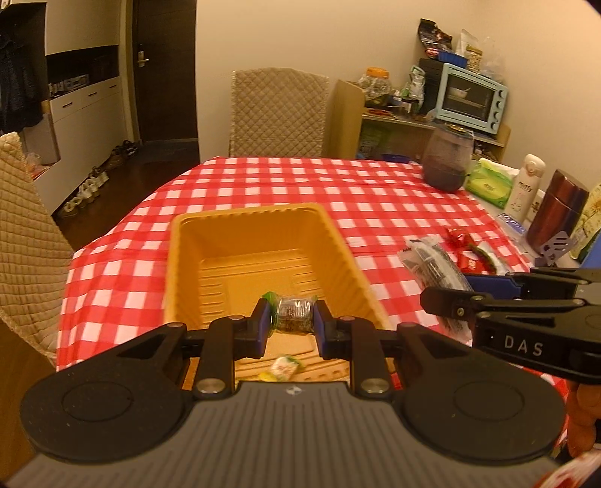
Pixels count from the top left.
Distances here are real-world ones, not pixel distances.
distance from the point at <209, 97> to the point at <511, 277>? 58.2 in.
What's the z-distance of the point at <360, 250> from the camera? 17.0 in.
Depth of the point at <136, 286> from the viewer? 13.3 in.
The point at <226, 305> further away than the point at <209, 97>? No.
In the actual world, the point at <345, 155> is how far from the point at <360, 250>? 36.9 in.
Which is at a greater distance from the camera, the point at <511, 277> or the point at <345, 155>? The point at <345, 155>.
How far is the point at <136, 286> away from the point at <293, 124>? 41.6 in.
